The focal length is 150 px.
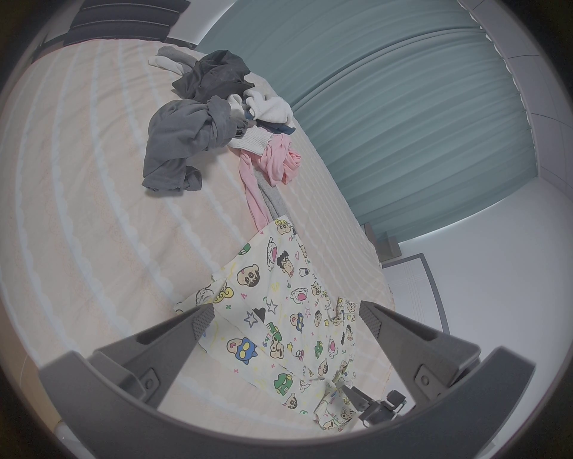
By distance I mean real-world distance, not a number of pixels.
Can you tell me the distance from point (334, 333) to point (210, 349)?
389 millimetres

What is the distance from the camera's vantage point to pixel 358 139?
1131 mm

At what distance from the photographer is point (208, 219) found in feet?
0.841

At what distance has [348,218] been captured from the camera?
1015 mm

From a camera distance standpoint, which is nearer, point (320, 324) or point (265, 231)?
point (265, 231)

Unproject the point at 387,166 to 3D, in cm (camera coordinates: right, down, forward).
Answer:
(89.6, -55.3, 115.3)

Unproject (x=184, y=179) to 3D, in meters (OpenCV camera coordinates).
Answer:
(-0.164, -0.081, 0.217)

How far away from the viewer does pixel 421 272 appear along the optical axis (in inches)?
41.00

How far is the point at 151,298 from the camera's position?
14.8 cm

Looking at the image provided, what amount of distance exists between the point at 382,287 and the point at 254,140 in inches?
38.43

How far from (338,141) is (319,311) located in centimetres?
133.9

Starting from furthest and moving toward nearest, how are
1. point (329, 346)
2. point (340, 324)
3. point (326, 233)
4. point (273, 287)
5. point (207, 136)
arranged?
point (326, 233) > point (340, 324) > point (329, 346) > point (273, 287) > point (207, 136)

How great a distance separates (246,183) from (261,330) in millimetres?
301

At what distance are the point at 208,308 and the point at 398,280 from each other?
1.517m

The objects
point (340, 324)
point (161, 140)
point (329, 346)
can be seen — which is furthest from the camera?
point (340, 324)

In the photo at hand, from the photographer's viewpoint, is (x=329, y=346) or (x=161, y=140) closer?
(x=161, y=140)

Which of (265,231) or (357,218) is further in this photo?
(357,218)

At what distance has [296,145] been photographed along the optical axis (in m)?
0.765

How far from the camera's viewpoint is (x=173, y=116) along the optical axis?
0.147 m

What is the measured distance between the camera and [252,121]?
1.327ft

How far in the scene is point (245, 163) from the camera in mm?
365

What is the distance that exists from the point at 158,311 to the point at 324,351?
0.415 meters

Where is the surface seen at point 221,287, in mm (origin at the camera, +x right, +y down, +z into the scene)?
(-100, 91, 224)
